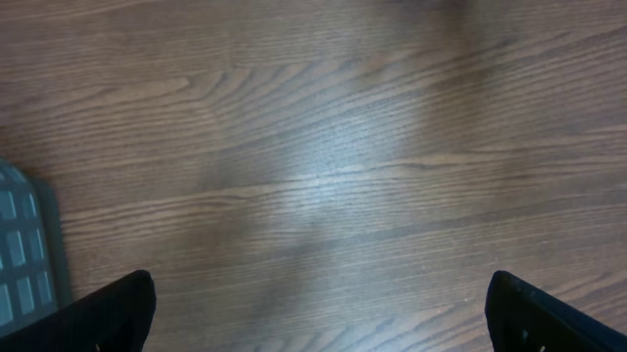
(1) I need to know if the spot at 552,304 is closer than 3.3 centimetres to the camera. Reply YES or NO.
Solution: NO
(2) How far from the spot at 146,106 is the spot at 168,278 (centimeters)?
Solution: Estimated: 17.9 centimetres.
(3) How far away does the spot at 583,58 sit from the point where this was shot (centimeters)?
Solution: It's about 37.5 centimetres away.
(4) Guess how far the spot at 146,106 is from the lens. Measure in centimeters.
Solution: Its depth is about 33.0 centimetres.
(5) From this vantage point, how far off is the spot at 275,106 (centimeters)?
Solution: Roughly 34.1 centimetres from the viewpoint.
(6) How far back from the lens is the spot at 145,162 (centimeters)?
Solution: It's about 32.6 centimetres away.
